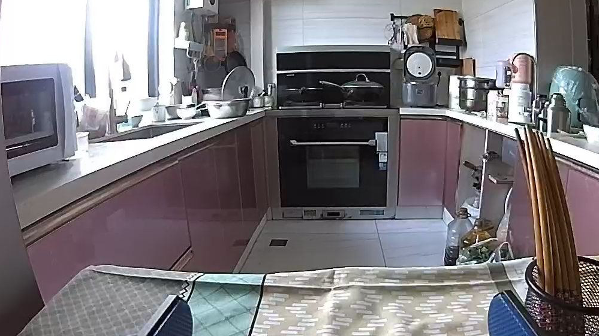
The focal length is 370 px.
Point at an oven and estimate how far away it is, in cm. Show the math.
Pixel: (340, 155)
Endpoints: (277, 163), (397, 163)
Size in pixels = 397 - 277 = 120 px
Actual size ≈ 83.0 cm
Depth = focal length · actual size / size in pixels = 370 · 83.0 / 120 = 255.9 cm
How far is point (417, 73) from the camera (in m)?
2.723
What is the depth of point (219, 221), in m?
1.538
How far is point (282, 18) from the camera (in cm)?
276.6
